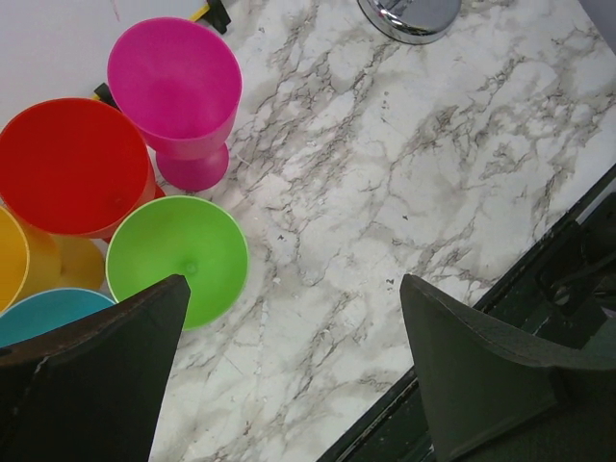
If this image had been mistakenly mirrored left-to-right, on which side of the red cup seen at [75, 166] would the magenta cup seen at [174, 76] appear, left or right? left
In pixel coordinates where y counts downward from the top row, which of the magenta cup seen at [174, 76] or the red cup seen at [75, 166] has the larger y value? the red cup
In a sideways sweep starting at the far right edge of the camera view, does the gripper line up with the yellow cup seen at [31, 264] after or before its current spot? after
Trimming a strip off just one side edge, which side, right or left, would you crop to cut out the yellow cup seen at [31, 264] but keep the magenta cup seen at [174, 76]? left
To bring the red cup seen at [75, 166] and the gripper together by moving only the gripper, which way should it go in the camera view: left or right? left
